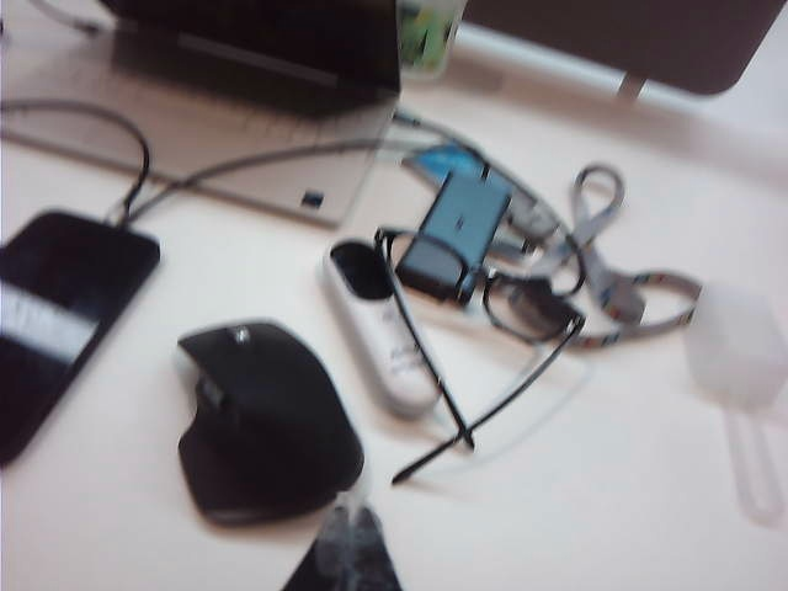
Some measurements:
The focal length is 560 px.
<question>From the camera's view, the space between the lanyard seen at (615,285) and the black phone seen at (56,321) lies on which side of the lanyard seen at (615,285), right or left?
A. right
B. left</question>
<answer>B.</answer>
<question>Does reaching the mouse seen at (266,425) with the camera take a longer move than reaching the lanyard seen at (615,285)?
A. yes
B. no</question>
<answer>B.</answer>
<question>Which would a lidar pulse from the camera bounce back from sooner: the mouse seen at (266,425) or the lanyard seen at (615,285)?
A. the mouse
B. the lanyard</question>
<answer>A.</answer>
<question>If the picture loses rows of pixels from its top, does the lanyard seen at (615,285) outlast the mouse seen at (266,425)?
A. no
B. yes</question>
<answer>A.</answer>
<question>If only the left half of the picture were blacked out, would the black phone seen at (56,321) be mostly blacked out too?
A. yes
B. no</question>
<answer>A.</answer>
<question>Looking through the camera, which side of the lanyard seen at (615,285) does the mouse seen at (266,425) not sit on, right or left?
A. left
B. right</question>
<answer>B.</answer>
